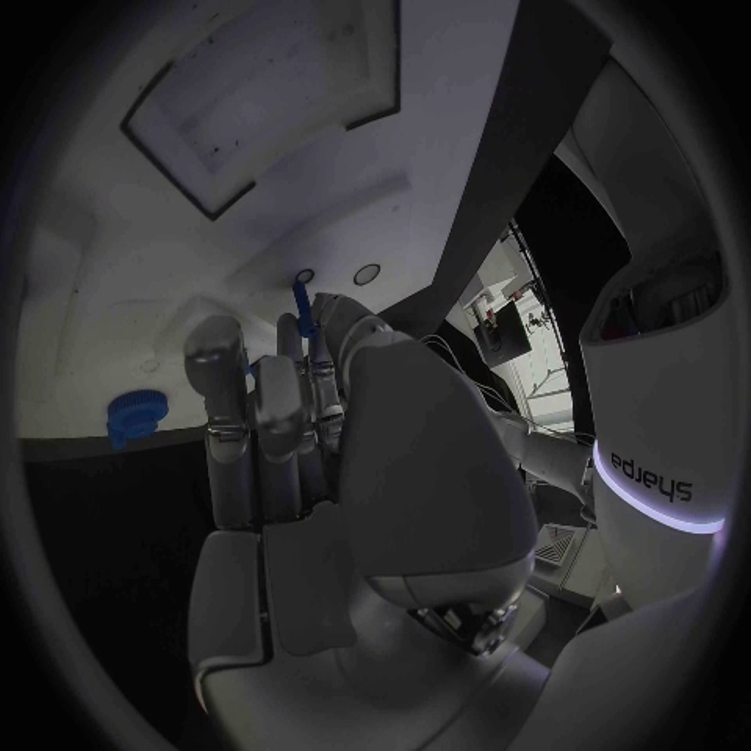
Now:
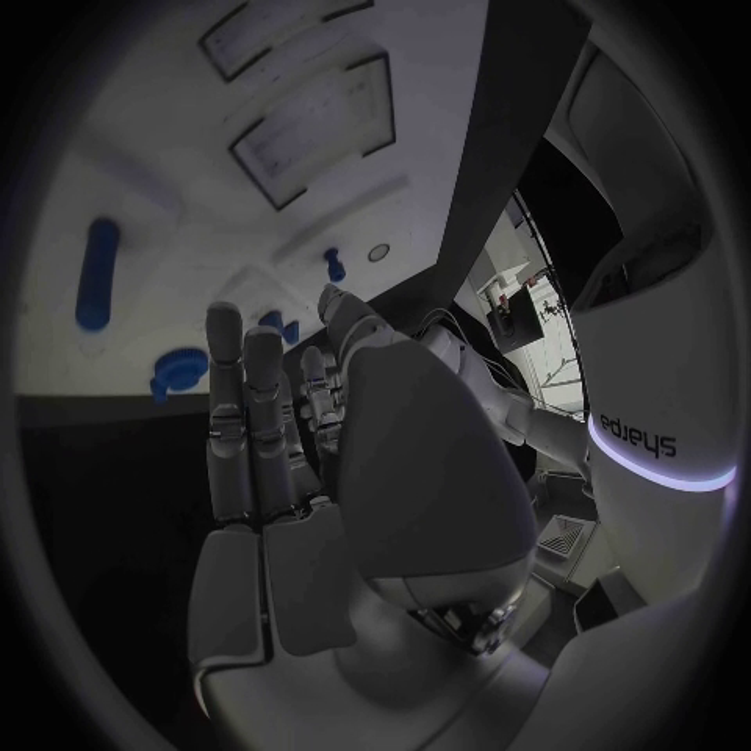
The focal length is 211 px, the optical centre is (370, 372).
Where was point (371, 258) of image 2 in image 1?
[357, 281]
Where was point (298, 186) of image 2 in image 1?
[242, 180]
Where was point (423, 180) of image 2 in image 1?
[426, 183]
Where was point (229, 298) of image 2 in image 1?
[181, 332]
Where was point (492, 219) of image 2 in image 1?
[494, 235]
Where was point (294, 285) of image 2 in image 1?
[261, 316]
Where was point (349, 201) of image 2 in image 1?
[329, 205]
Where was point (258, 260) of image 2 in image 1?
[210, 287]
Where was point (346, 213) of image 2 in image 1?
[324, 222]
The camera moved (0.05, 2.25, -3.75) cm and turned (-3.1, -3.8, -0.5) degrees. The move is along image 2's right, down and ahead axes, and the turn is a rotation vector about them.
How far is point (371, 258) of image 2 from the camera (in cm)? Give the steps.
Same point in image 1: (357, 281)
Lens distortion: too large to triangulate
Depth ≈ 19.4 cm
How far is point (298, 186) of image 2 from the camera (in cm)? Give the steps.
Same point in image 1: (242, 180)
Lens distortion: too large to triangulate
Depth ≈ 8.3 cm
